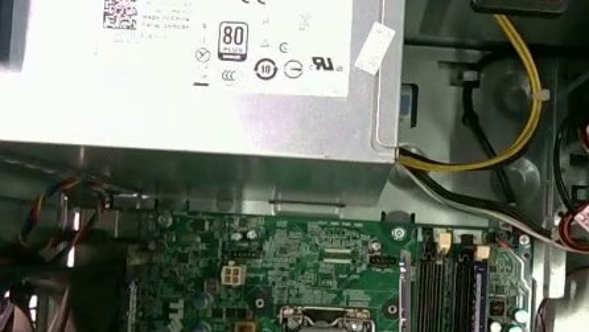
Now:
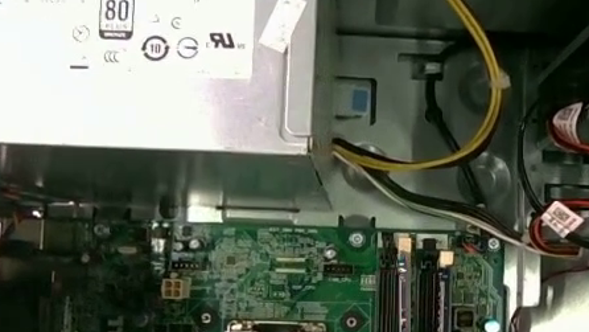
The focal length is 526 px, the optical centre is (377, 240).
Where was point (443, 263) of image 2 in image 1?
[479, 257]
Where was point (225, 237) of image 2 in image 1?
[278, 229]
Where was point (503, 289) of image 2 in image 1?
[532, 281]
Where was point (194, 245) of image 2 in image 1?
[251, 236]
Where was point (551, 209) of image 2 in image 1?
[585, 211]
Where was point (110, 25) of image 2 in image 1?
[227, 49]
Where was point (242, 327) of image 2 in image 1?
[293, 312]
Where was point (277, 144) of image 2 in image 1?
[369, 154]
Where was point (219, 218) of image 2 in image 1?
[272, 211]
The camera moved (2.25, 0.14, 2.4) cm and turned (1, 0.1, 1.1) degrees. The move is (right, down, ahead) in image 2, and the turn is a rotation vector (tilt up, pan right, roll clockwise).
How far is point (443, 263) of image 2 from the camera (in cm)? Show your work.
Same point in image 1: (479, 257)
Lens distortion: small
Without the rotation = (479, 257) rotated by (-1, -0.1, -1.1) degrees = (479, 264)
Disparity in x = 479 - 443 = 36 px
Pixels from centre = 479 - 377 = 102 px
Depth = (focal length · move right - pixels from centre · move ahead) / disparity = (526 · 2.25 - 102 · 2.4) / 36 = (1183.5 - 244.8) / 36 = 938.7 / 36 = 26.1 cm
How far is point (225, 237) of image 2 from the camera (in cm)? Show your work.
Same point in image 1: (278, 229)
Lens distortion: small
Without the rotation = (278, 229) rotated by (-1, -0.1, -1.1) degrees = (277, 240)
Disparity in x = 277 - 225 = 52 px
Pixels from centre = 277 - 377 = -100 px
Depth = (focal length · move right - pixels from centre · move ahead) / disparity = (526 · 2.25 - (-100) · 2.4) / 52 = (1183.5 - (-240)) / 52 = 1423.5 / 52 = 27.4 cm
